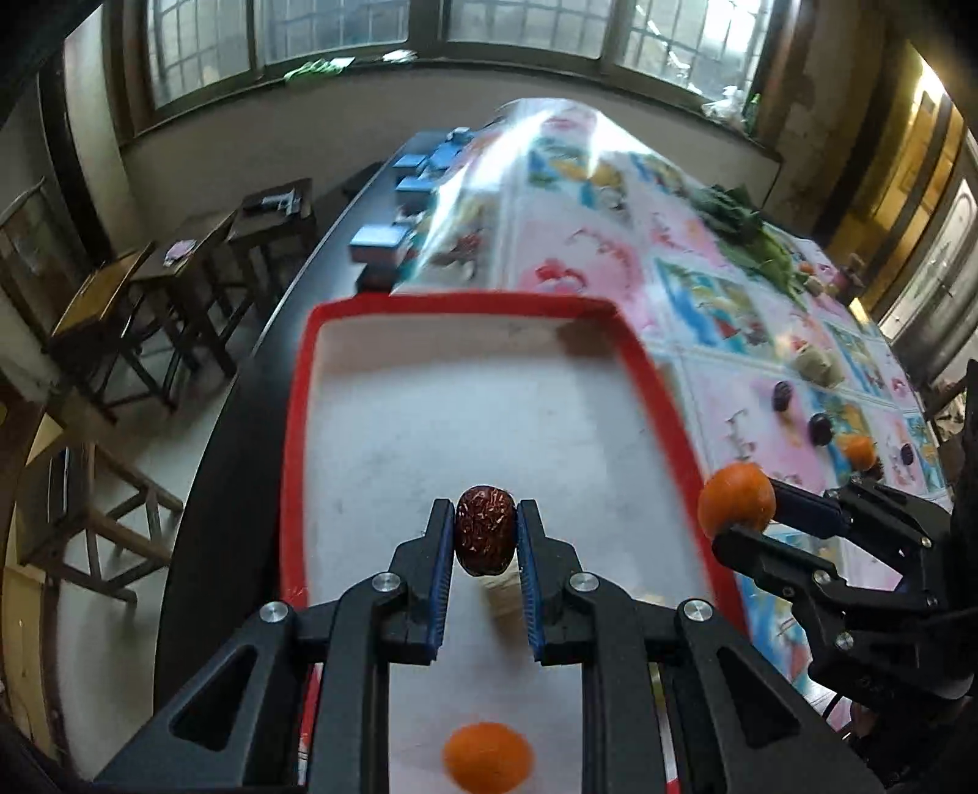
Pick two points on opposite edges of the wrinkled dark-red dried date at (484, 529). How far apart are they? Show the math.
True size ≈ 3.0 cm
Endpoints: (484, 485), (484, 575)
Apparent size = 575 - 485 = 90 px
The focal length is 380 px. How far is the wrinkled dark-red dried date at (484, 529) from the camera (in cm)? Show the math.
Depth = focal length · true size / apparent size = 380 · 3.0 / 90 = 12.7 cm
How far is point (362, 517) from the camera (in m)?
0.174
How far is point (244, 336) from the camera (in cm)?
120.7
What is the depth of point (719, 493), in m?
0.126
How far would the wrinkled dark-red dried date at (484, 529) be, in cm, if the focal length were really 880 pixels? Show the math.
Depth = focal length · true size / apparent size = 880 · 3.0 / 90 = 29.3 cm
